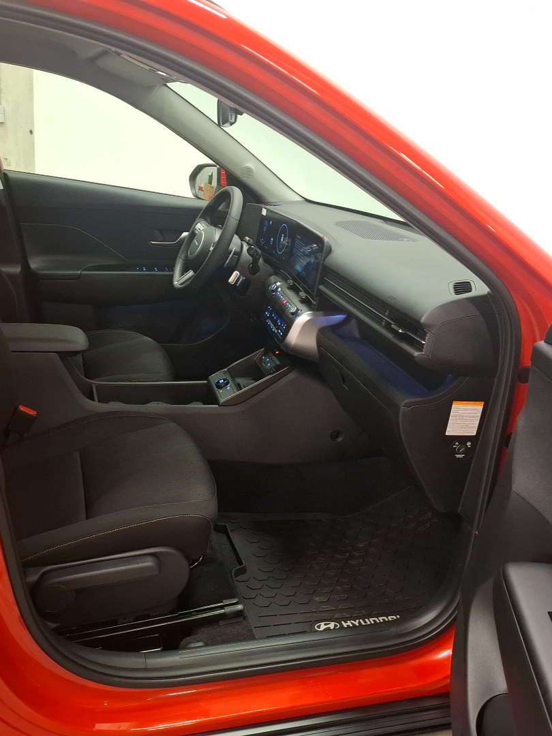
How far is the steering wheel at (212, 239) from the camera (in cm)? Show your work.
Edges: (234, 186), (187, 289)
Real size ≈ 35.7 cm
Apparent size = √((234 − 187)² + (289 − 186)²) = 113 px
Focal length ≈ 650 px
Distance from the camera = focal length × real size ÷ apparent size = 650 × 35.7 ÷ 113 = 205.4 cm
